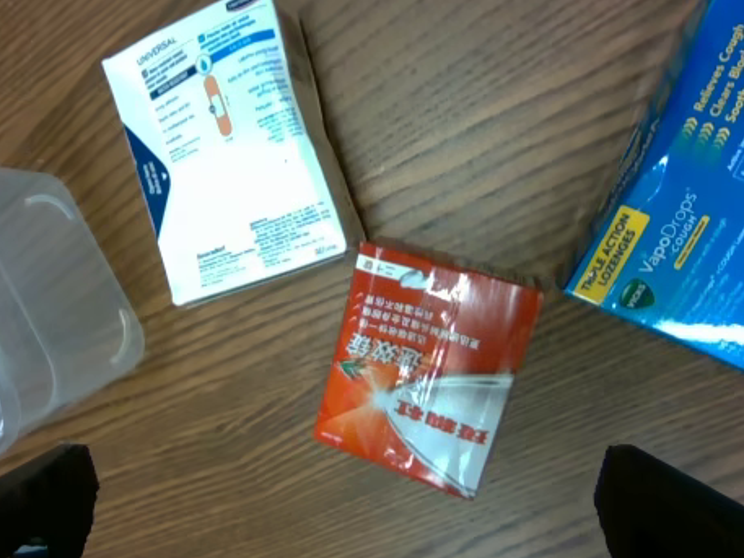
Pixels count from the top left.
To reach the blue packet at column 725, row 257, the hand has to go right.
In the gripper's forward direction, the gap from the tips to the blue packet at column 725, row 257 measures nine centimetres.
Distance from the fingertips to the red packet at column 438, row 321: twelve centimetres.
